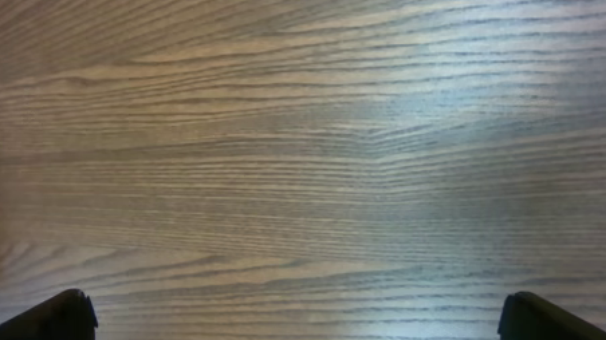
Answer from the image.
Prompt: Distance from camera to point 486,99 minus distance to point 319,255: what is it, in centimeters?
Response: approximately -6.0cm

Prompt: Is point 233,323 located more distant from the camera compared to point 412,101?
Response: yes

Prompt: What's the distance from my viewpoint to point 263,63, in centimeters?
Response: approximately 30.5cm

